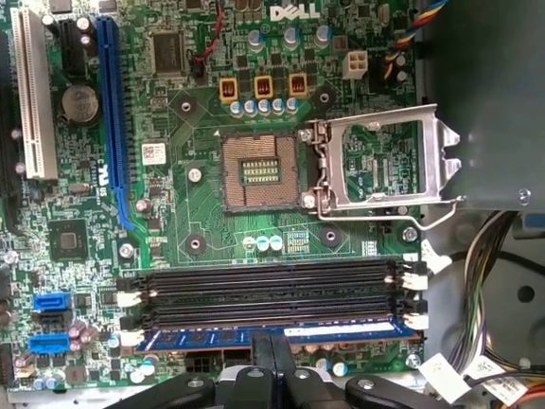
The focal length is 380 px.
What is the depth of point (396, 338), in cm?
17.4
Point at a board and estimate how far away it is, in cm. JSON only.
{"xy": [196, 204], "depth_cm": 20.7}
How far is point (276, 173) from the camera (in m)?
0.204
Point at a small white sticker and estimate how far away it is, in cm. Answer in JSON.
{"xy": [154, 152], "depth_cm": 20.5}
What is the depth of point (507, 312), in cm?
21.7
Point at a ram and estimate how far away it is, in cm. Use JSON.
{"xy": [214, 337], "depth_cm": 19.3}
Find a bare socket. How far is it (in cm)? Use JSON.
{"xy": [259, 169], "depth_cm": 20.4}
